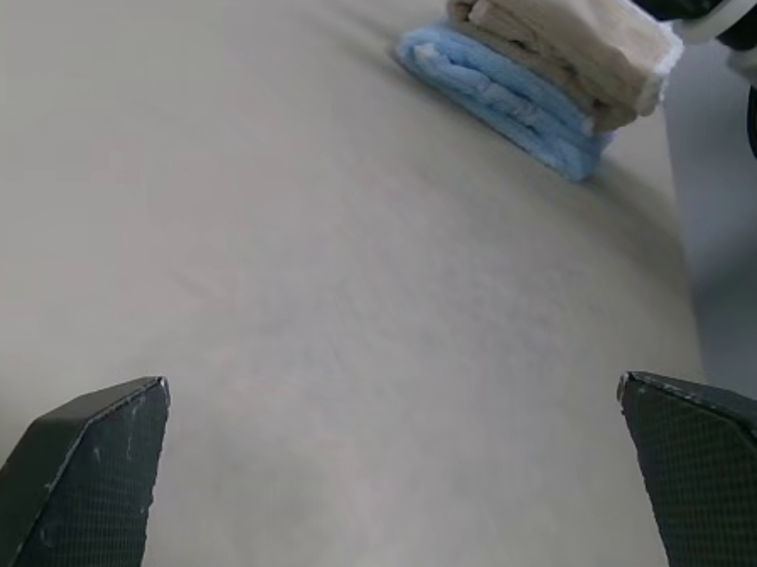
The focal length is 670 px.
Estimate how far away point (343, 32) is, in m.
0.442
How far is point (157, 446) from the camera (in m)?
0.100
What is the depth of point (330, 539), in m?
0.179
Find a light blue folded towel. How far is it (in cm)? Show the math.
Pixel: (501, 86)
Opposite edges: (411, 30), (598, 160)
Apparent size = √((598 - 411)² + (160 - 30)²) = 228 px
Actual size ≈ 15.1 cm
Distance from the camera = focal length × actual size / apparent size = 670 × 15.1 / 228 = 44.4 cm
